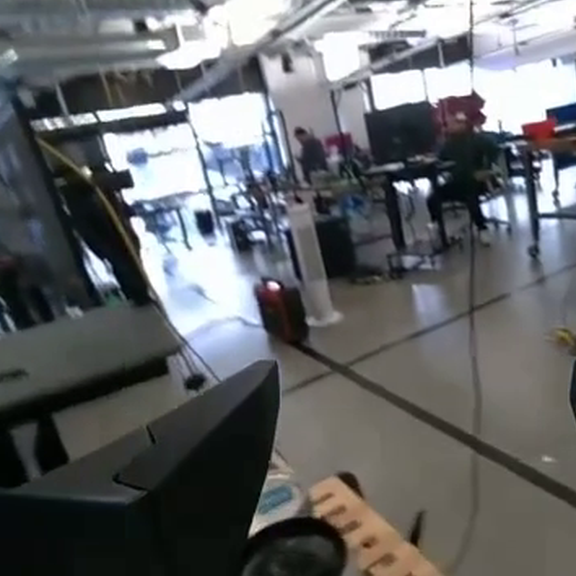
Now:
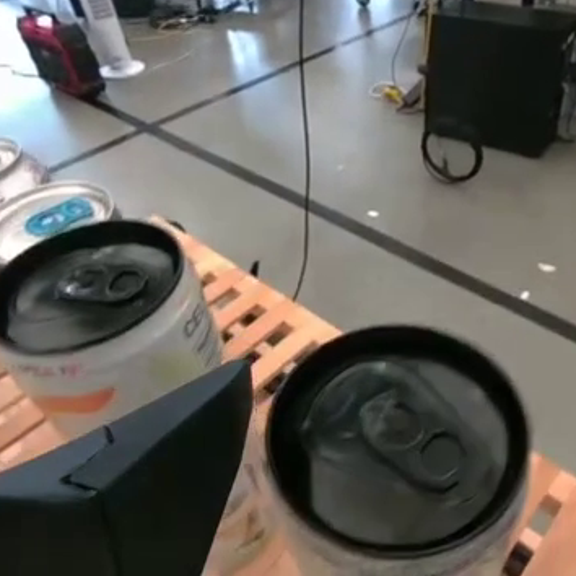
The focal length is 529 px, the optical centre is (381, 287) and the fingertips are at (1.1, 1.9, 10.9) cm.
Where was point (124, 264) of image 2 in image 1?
[310, 550]
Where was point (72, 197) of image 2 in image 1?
[282, 480]
